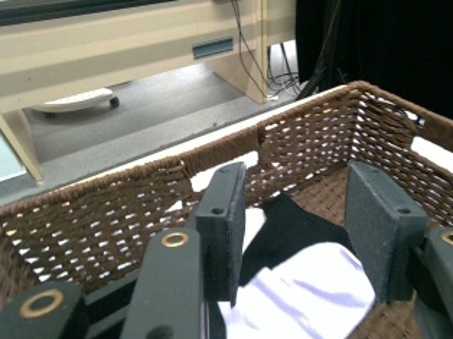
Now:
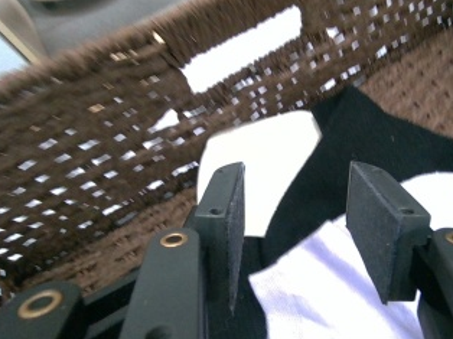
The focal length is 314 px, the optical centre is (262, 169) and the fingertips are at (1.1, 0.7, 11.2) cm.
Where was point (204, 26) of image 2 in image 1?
[206, 158]
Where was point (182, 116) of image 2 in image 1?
[185, 204]
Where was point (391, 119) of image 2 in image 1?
[305, 212]
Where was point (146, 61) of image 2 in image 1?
[173, 173]
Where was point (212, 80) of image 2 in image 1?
[205, 185]
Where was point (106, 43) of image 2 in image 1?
[157, 163]
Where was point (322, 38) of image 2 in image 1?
[269, 167]
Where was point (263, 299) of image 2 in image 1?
[226, 319]
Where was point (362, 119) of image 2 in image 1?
[288, 211]
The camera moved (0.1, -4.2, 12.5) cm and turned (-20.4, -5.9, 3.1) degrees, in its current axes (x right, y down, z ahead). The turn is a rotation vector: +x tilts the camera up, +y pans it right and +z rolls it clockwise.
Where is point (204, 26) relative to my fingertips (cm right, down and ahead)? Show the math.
Same point in image 1: (206, 158)
Lens distortion: small
With the camera's turn undone = (206, 158) rotated by (20.4, 5.9, -3.1) degrees = (232, 43)
Disparity in x = 232 − 204 = 28 px
Pixels from centre = 232 − 262 = -30 px
Depth = (focal length × move right − pixels from centre × move ahead) / disparity = (314 × 0.1 − (-30) × 12.5) / 28 = (31.4 − (-375)) / 28 = 406.4 / 28 = 14.5 cm
Right of the camera = (x − centre x) × depth / focal length = (204 − 262) × 14.5 / 314 = -2.7 cm
Down from the camera = (y − centre y) × depth / focal length = (26 − 169) × 14.5 / 314 = -6.6 cm
Offset = (right, down, depth) − fingertips = (-2.7, -6.6, 14.5) − (1.1, 0.7, 11.2) = (-3.8, -7.3, 3.3) cm
Between the fingers? no
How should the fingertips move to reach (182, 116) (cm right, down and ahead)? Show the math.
Same point in image 1: (185, 204)
Lens distortion: small
With the camera's turn undone = (185, 204) rotated by (20.4, 5.9, -3.1) degrees = (216, 94)
Disparity in x = 216 − 182 = 34 px
Pixels from centre = 216 − 262 = -46 px
Depth = (focal length × move right − pixels from centre × move ahead) / disparity = (314 × 0.1 − (-46) × 12.5) / 34 = (31.4 − (-575)) / 34 = 606.4 / 34 = 17.8 cm
Right of the camera = (x − centre x) × depth / focal length = (182 − 262) × 17.8 / 314 = -4.5 cm
Down from the camera = (y − centre y) × depth / focal length = (116 − 169) × 17.8 / 314 = -3.0 cm
Offset = (right, down, depth) − fingertips = (-4.5, -3.0, 17.8) − (1.1, 0.7, 11.2) = (-5.6, -3.7, 6.6) cm
Between the fingers? no
